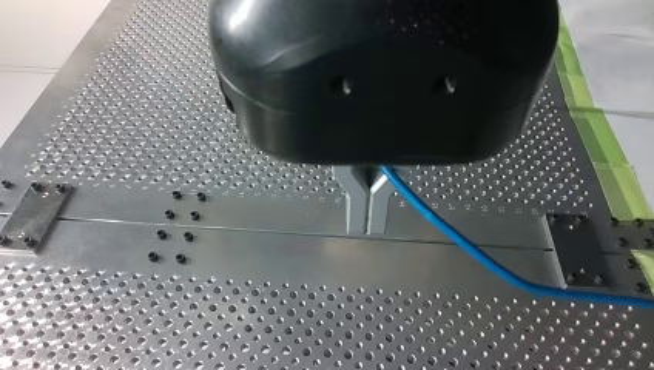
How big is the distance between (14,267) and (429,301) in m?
0.445

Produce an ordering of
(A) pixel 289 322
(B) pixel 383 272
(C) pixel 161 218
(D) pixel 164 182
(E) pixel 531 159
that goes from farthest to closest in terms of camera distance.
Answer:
(E) pixel 531 159 > (D) pixel 164 182 > (C) pixel 161 218 > (B) pixel 383 272 > (A) pixel 289 322

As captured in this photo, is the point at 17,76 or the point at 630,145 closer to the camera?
the point at 630,145

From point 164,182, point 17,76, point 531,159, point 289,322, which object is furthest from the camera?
point 17,76

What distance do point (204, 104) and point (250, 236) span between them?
0.258 meters

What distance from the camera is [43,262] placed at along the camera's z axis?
20.11 inches

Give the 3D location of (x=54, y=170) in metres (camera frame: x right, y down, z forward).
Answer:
(-0.354, -0.037, 0.600)

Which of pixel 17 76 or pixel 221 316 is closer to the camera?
pixel 221 316

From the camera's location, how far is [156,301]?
0.484 m

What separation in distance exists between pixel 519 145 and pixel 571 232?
0.496 ft

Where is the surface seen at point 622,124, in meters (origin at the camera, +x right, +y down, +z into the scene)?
(0.420, -0.109, 0.681)

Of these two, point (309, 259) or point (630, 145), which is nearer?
point (309, 259)

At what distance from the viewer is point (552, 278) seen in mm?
511

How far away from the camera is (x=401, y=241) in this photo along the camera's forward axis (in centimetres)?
53.8

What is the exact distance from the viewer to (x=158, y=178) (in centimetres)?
59.6

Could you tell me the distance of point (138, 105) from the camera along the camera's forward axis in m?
0.687

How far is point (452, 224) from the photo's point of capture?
1.829 ft

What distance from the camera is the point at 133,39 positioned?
801 mm

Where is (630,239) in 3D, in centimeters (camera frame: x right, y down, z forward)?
(34.6, 4.7, 54.6)

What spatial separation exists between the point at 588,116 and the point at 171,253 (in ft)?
1.992

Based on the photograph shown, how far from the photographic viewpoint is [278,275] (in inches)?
19.91

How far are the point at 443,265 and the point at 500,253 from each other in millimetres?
70

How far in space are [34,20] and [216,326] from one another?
713 mm
